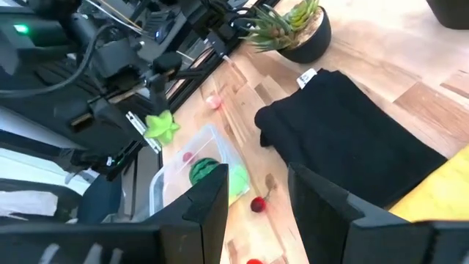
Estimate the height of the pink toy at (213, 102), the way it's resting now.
It's 0.027m tall.
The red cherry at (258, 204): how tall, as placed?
It's 0.017m tall.
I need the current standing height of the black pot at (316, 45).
I'd say 0.044m.
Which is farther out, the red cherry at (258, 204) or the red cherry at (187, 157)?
The red cherry at (187, 157) sits farther back.
